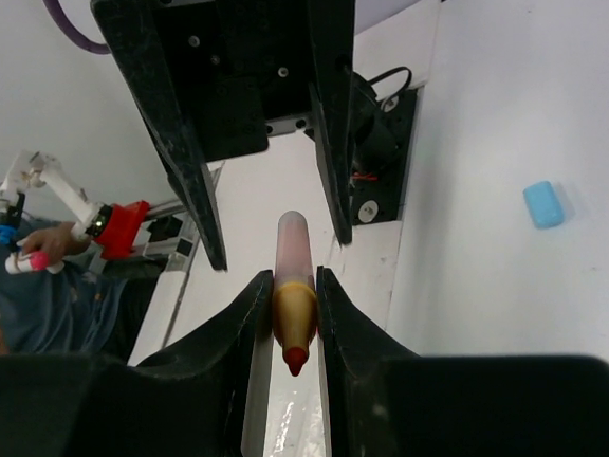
Operator: Of the two, the spot at 158,362 and the spot at 288,2, which is closest to the camera?
Robot: spot at 158,362
Operator: Which lies at the greater depth: the spot at 163,76 or the spot at 122,248?
Robot: spot at 122,248
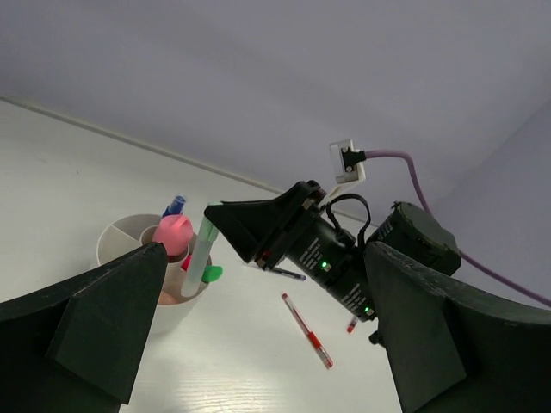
Operator: Of the two, the spot at 402,283 and the spot at 131,178, which is closest to the camera?
Robot: spot at 402,283
Operator: Which lies at the greater depth: the spot at 42,320 or the spot at 380,359?
Robot: spot at 380,359
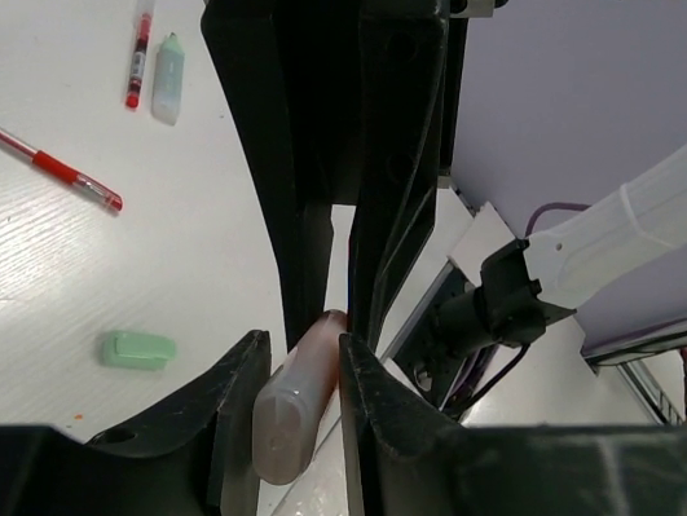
Operator: Of the two, the spot at 189,360 and the spot at 285,180, which is closest to the camera?
Robot: spot at 285,180
Operator: Which lies at the greater depth: the spot at 168,83 or the spot at 368,291?
Robot: spot at 168,83
